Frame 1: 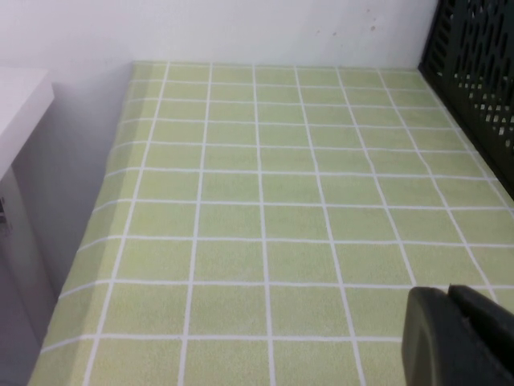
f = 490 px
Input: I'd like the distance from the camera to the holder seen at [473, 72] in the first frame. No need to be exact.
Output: Its depth is about 0.47 m.
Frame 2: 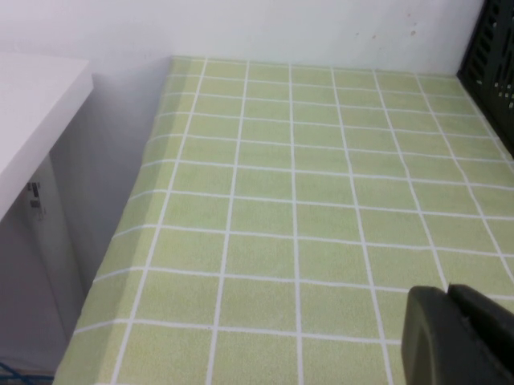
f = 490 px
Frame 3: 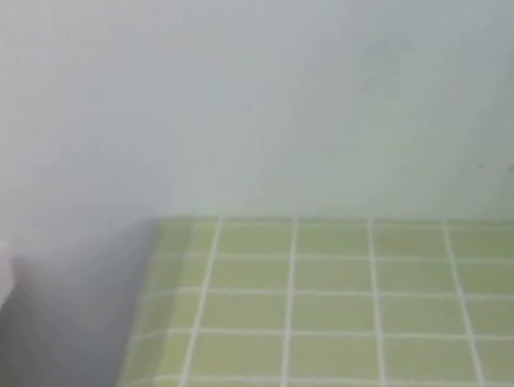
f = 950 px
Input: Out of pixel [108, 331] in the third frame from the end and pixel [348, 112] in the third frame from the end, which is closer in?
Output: Pixel [108, 331] in the third frame from the end is nearer.
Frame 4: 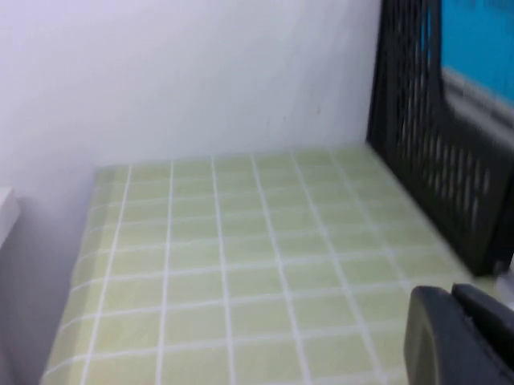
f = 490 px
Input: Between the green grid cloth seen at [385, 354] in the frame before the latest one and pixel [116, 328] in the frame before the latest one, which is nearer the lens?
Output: The green grid cloth seen at [385, 354] in the frame before the latest one, it seems.
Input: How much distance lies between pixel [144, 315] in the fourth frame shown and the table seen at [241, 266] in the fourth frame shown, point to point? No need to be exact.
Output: They're about 0.09 m apart.
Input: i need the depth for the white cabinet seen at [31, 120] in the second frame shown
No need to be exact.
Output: Approximately 0.45 m.
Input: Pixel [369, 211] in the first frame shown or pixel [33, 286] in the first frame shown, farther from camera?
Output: That's pixel [33, 286] in the first frame shown.
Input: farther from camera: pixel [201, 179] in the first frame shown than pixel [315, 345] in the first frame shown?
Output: yep
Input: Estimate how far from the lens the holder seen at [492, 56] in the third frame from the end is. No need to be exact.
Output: Estimated at 0.52 m.
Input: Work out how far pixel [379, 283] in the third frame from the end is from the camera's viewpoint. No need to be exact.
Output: About 0.32 m.
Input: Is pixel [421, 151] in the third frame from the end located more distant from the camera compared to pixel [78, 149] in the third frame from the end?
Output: nope
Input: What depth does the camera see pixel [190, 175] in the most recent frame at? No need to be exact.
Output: The depth is 0.58 m.
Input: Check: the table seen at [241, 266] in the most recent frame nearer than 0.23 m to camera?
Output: nope
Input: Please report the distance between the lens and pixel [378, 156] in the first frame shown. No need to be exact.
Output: I'd estimate 0.44 m.
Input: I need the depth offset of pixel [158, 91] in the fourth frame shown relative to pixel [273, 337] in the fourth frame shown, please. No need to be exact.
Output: It's 0.22 m deeper.
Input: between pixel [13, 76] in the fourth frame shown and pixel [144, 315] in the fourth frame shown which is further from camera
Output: Pixel [13, 76] in the fourth frame shown sits farther back.
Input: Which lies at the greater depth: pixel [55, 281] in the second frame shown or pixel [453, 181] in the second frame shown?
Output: Pixel [55, 281] in the second frame shown is further away.
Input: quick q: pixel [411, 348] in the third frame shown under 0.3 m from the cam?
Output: nope
